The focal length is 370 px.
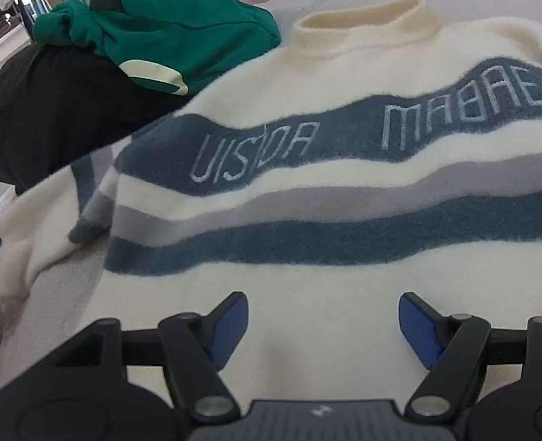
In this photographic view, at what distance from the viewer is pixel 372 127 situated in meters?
0.264

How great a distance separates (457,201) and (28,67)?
59.5 cm

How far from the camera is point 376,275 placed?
18.4 cm

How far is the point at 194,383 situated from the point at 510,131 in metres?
0.210

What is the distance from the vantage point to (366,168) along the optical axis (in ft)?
0.768

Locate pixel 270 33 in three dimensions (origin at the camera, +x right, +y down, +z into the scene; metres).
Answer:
(-0.010, -0.307, 0.555)

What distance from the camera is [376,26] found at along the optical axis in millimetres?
355

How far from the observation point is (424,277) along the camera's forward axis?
0.166 m

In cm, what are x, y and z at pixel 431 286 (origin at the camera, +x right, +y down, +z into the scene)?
(7.5, 3.2, 16.1)

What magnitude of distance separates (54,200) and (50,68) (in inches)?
8.70

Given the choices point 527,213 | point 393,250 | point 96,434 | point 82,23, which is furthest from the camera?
point 82,23

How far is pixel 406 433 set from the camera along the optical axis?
0.048 metres

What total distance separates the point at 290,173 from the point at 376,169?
0.063 m

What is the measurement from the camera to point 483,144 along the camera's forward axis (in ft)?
0.613

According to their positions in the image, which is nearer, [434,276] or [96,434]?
[96,434]

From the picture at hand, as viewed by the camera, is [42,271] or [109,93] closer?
[42,271]

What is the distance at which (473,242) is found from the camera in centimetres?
15.9

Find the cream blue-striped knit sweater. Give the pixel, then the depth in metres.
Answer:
(367,212), 0.210 metres
